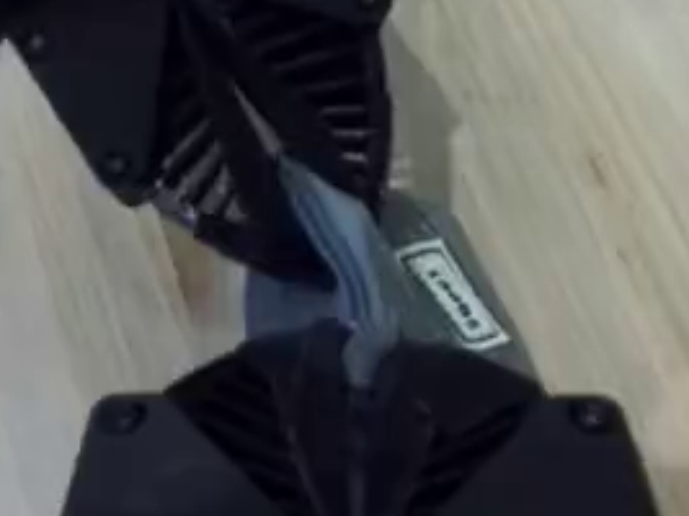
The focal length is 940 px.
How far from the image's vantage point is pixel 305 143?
9.56 inches

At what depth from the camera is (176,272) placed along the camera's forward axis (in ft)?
1.085

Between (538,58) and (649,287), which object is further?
(538,58)

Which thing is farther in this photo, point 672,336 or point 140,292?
point 140,292

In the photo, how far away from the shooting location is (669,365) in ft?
0.952

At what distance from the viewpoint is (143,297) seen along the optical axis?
33.1cm

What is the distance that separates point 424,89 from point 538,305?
3.34 inches

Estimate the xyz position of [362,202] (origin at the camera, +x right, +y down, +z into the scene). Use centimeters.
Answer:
(0.5, -1.4, 24.2)

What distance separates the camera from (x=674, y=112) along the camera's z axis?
0.307m

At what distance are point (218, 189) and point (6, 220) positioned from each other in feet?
0.476

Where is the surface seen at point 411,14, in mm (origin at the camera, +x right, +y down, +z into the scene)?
(24, -86, 334)

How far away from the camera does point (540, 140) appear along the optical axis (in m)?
0.314

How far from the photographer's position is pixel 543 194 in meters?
0.310

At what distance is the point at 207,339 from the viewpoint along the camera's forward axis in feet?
1.059

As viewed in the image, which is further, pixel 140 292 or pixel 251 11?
pixel 140 292

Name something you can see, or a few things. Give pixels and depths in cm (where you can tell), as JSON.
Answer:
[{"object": "grey fabric", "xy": [334, 267]}, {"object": "small white label", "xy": [447, 292], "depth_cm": 25.6}]

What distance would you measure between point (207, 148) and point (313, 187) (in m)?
0.028

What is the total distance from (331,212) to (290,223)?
0.043ft
